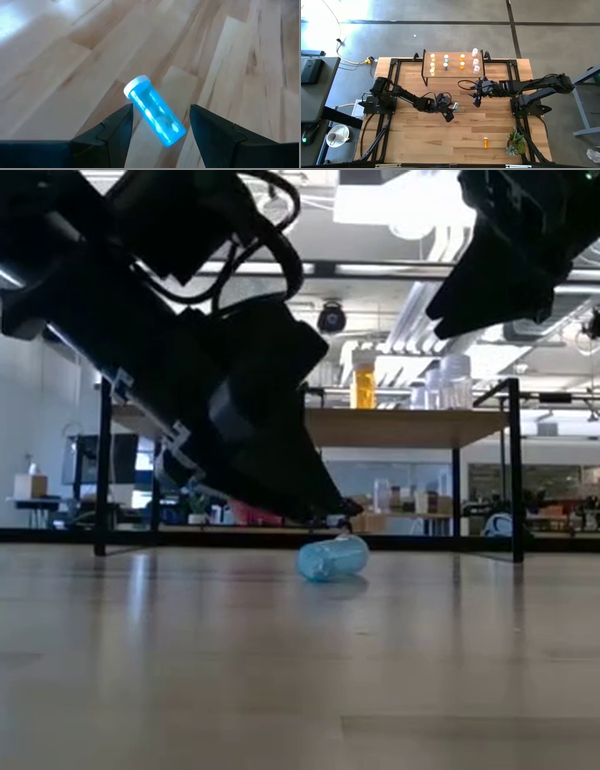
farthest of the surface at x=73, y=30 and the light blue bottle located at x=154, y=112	the surface at x=73, y=30
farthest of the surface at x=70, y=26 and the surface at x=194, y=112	the surface at x=70, y=26
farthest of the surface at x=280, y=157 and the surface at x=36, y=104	the surface at x=36, y=104
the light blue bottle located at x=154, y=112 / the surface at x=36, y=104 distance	10.9 centimetres
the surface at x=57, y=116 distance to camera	13.6 centimetres
